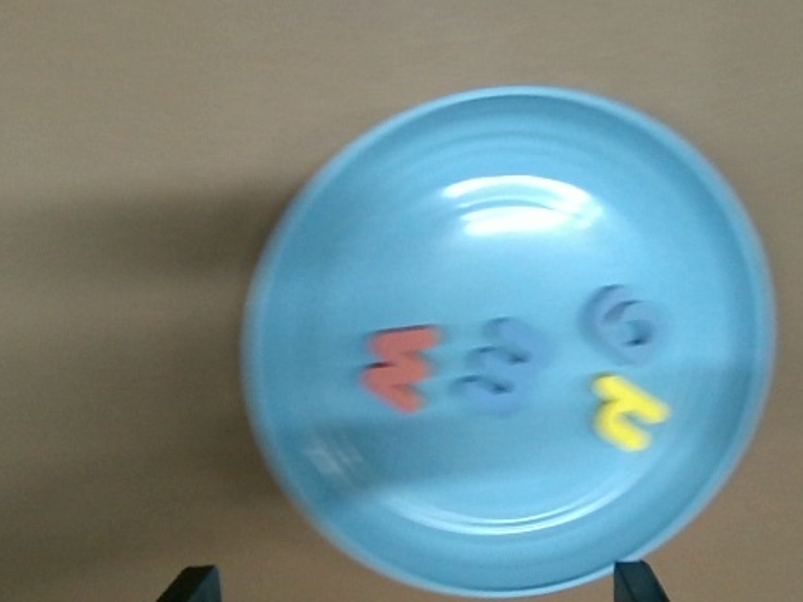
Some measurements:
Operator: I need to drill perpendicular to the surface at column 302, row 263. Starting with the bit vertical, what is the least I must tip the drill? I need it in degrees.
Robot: Around 37 degrees
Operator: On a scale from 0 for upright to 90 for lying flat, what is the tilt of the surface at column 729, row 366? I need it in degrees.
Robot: Around 55 degrees
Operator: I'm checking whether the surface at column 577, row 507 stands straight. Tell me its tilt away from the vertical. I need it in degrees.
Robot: Around 69 degrees
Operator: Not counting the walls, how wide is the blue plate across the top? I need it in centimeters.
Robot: Around 18.8 cm
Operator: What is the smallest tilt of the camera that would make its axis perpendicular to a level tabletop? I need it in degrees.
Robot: Around 10 degrees
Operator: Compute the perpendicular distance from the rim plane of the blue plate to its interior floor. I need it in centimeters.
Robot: Around 1.9 cm
